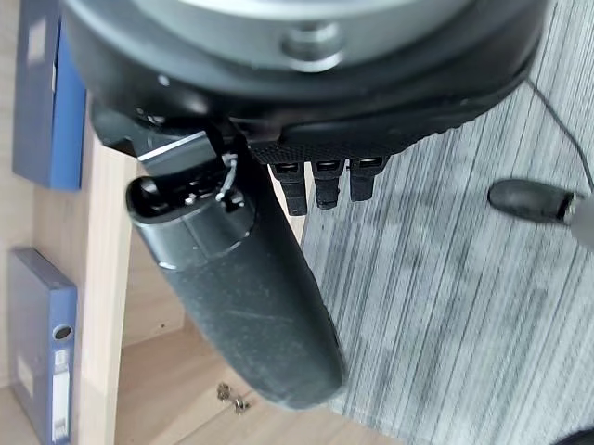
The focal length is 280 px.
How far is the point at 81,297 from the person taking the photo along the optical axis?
0.430 m

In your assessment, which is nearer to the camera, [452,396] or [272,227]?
[272,227]

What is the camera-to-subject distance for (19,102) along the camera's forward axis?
1.496 feet

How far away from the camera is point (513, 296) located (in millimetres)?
528

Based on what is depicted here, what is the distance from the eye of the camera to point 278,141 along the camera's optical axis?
64mm

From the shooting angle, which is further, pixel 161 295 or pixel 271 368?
pixel 161 295

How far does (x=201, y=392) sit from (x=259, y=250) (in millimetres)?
699

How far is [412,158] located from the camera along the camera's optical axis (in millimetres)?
602

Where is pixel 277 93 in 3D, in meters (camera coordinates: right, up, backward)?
(-0.003, 0.023, -0.047)

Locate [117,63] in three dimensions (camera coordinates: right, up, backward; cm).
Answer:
(-2.8, 2.6, -4.4)

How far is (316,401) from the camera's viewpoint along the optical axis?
0.091 m

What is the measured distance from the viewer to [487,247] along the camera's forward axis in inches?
21.36

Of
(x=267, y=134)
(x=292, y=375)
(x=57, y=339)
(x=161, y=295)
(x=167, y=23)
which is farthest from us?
(x=161, y=295)

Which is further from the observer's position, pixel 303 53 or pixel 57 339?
pixel 57 339

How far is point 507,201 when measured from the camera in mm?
514

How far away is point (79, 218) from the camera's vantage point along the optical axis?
0.425 meters

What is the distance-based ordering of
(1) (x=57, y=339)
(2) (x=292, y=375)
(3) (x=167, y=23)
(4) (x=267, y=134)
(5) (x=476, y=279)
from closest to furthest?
(3) (x=167, y=23)
(4) (x=267, y=134)
(2) (x=292, y=375)
(1) (x=57, y=339)
(5) (x=476, y=279)

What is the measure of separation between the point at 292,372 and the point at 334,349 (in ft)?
0.052

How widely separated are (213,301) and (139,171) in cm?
33.2

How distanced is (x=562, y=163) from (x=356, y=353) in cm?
55.6

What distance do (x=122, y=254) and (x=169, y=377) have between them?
394 mm

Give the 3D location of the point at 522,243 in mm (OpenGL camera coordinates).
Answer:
(417, -20, -515)

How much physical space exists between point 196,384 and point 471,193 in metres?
0.717
